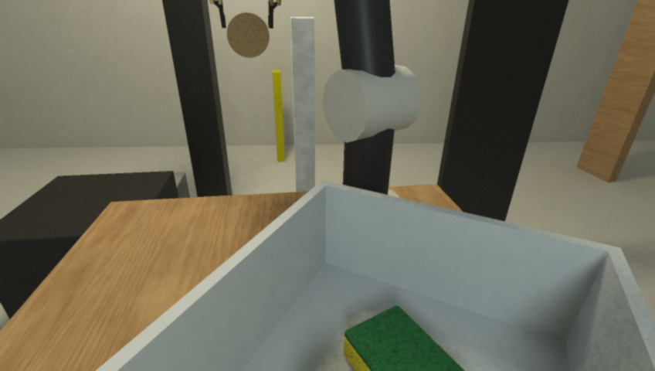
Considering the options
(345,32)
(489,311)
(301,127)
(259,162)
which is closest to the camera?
(489,311)

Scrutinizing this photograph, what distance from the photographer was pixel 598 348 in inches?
10.94

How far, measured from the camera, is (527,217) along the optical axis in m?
2.171

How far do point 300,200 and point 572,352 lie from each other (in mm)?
305

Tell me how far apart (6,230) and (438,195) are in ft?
4.526

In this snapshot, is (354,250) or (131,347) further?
(354,250)

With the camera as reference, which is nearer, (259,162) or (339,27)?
(339,27)

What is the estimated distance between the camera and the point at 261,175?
2693 mm

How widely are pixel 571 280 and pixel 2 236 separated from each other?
59.59 inches

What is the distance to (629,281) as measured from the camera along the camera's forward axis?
0.267m

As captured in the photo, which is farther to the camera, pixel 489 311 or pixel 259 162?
pixel 259 162

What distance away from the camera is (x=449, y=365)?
0.962 feet

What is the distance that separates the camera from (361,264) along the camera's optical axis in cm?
43.5

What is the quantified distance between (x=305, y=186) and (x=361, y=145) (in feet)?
4.971

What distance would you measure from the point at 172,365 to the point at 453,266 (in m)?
0.285

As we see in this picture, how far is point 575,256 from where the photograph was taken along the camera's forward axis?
0.315 meters

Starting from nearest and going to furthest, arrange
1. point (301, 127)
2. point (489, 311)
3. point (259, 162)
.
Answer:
point (489, 311)
point (301, 127)
point (259, 162)

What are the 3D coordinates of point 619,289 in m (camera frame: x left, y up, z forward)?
(-0.227, -0.081, 0.266)

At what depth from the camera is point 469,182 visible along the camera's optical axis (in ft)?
5.364

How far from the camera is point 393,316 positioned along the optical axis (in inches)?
13.41

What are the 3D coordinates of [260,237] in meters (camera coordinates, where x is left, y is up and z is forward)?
(0.061, -0.048, 0.313)

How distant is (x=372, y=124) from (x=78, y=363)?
405 mm

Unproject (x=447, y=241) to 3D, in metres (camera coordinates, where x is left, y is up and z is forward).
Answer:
(-0.129, -0.060, 0.368)
